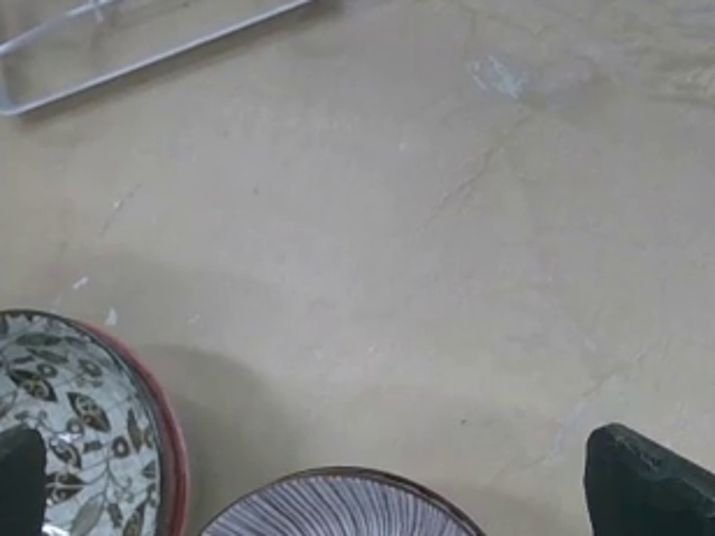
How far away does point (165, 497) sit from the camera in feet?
0.92

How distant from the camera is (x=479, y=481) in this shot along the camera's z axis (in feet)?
1.07

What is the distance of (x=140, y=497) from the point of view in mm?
327

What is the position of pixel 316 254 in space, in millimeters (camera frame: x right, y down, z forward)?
(-16, -5, 361)

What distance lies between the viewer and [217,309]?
36.7 cm

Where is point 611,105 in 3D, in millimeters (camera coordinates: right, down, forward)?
(93, -59, 344)

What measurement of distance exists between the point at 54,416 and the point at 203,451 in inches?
2.32

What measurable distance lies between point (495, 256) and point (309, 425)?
0.10 meters

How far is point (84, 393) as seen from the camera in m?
0.34

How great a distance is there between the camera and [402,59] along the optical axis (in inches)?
14.49

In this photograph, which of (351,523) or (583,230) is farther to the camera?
(583,230)

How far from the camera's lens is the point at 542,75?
35.3 cm

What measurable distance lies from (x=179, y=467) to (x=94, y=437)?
0.210 ft

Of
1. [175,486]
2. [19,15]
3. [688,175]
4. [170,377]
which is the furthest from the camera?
[19,15]

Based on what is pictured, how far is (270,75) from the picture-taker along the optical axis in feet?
1.25

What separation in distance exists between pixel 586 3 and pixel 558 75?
0.03 m

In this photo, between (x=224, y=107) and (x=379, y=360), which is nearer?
(x=379, y=360)

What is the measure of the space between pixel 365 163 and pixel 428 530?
5.89 inches

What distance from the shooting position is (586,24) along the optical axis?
1.157 feet

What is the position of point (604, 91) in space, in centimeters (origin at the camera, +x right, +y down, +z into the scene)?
(9.1, -6.4, 34.6)

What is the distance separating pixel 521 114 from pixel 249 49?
11.6 centimetres

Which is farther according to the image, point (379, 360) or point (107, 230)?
point (107, 230)

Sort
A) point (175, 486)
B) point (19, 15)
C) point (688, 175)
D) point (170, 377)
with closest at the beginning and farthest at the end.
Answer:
point (175, 486)
point (688, 175)
point (170, 377)
point (19, 15)
